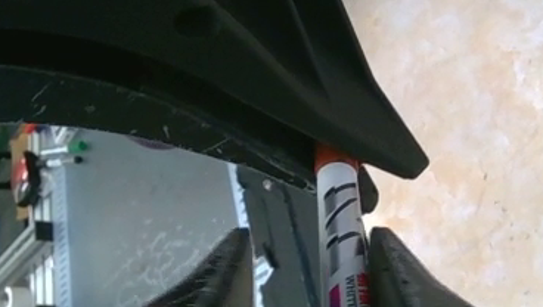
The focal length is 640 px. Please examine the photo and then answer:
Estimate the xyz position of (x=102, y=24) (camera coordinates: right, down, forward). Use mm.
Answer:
(-30, -23, 118)

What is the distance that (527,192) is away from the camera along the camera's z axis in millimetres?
377

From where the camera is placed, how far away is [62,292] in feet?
2.79

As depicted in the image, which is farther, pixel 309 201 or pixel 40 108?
pixel 309 201

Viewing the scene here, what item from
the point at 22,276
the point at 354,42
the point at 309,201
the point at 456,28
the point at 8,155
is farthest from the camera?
the point at 8,155

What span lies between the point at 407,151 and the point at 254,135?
0.139 ft

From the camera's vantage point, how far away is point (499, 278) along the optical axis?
38.1cm

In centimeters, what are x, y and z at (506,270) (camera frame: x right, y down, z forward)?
(14.4, 7.2, 37.9)

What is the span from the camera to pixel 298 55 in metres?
0.15

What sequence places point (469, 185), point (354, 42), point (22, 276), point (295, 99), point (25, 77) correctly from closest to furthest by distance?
point (25, 77) → point (295, 99) → point (354, 42) → point (469, 185) → point (22, 276)

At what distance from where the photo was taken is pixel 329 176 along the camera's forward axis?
156 millimetres

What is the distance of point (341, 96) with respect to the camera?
0.529ft

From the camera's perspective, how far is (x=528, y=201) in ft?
1.23

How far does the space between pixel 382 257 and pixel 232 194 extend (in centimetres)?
48.4

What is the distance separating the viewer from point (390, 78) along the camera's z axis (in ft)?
1.58

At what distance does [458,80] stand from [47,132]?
707 millimetres

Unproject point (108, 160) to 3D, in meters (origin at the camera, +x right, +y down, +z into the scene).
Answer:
(-0.201, 0.008, 0.816)

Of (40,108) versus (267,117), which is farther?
(267,117)

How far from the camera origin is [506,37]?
1.336ft

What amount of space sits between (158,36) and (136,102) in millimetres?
21

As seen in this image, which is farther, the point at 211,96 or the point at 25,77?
the point at 211,96

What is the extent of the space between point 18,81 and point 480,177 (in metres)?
0.34

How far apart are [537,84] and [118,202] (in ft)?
1.75
